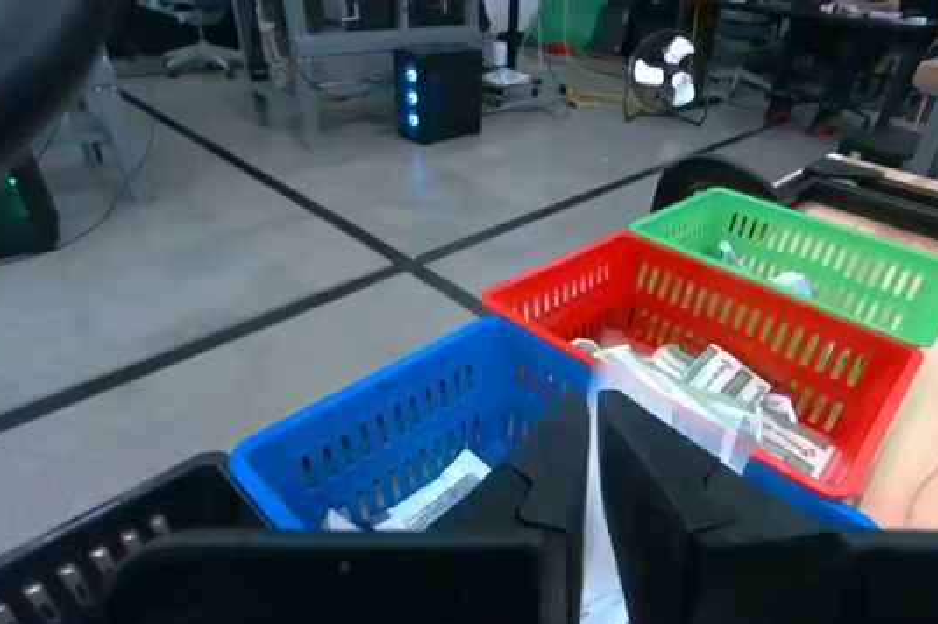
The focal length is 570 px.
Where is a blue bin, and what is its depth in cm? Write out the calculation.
Position in the image: (369, 444)
Endpoints: (261, 507), (564, 353)
Size in the image = sqrt((564 - 261)^2 + (507 - 353)^2) = 340 px
Actual size ≈ 11.1 cm
Distance from the camera = focal length * actual size / size in the image = 570 * 11.1 / 340 = 18.6 cm
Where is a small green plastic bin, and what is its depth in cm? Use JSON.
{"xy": [882, 283], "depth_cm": 32.6}
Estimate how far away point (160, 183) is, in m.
2.552
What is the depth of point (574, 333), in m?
0.293
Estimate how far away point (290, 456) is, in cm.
17.5
